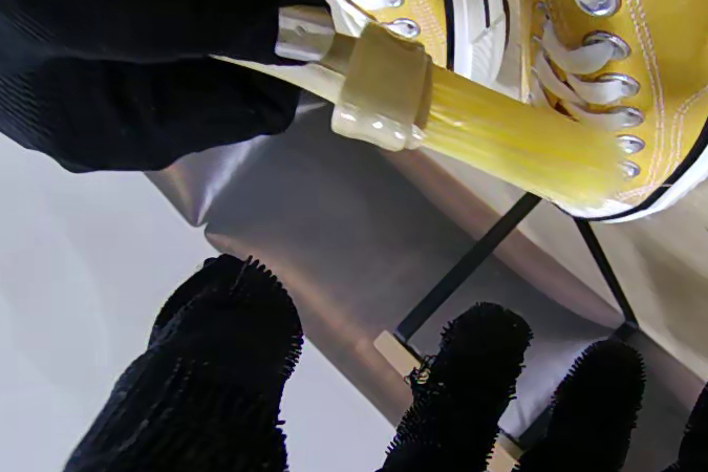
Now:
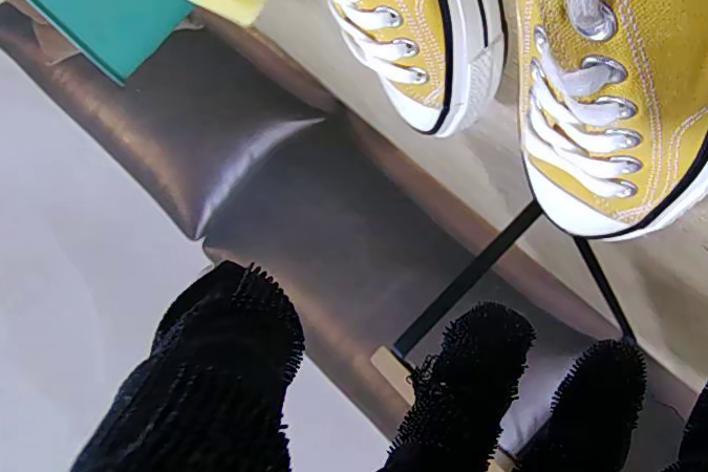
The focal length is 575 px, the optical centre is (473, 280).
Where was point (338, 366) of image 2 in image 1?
[340, 351]
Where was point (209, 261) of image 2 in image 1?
[210, 248]
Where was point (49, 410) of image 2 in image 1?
[55, 395]
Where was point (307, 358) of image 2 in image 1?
[309, 345]
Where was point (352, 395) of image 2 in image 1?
[356, 380]
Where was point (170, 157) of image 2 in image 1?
hidden
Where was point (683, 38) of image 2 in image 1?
[686, 13]
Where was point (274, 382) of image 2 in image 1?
on the gripper
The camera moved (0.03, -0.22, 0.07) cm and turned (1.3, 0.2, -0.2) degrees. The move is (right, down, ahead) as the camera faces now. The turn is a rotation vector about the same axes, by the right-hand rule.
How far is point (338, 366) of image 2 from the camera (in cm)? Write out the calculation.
Match in image 1: (340, 351)
Lens distortion: small
Without the rotation = (340, 351) rotated by (-1.3, -0.2, 0.2) degrees = (337, 364)
Shift in y = 364 - 366 = -2 px, too small to triangulate
Depth by eye ≈ 55.8 cm
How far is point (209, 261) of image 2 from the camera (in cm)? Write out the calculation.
Match in image 1: (210, 248)
Lens distortion: small
Without the rotation = (210, 248) rotated by (-1.3, -0.2, 0.2) degrees = (208, 260)
Shift in x = 208 - 209 = -1 px, too small to triangulate
Depth by eye ≈ 60.1 cm
